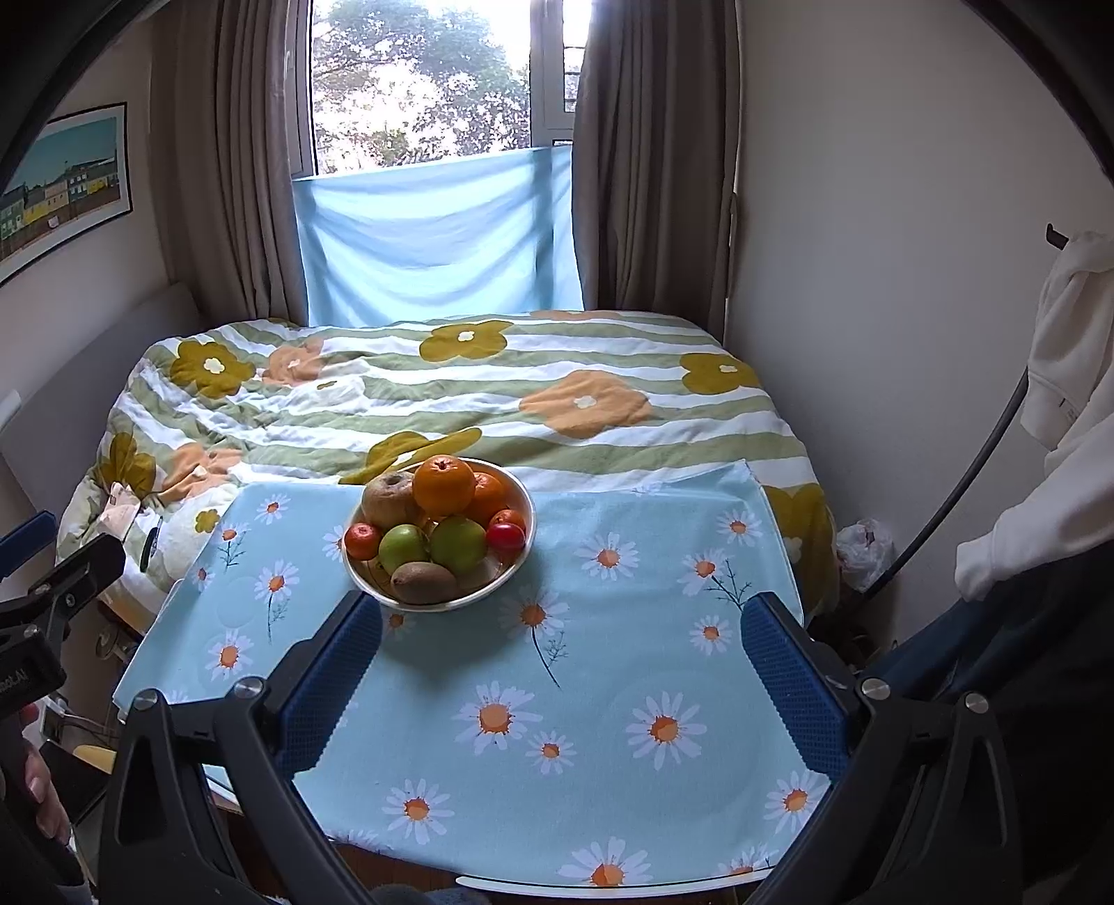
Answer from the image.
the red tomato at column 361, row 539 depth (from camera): 37cm.
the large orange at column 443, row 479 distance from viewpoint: 37cm.
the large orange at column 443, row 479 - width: 6cm.
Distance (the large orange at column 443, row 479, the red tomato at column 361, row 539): 10cm.
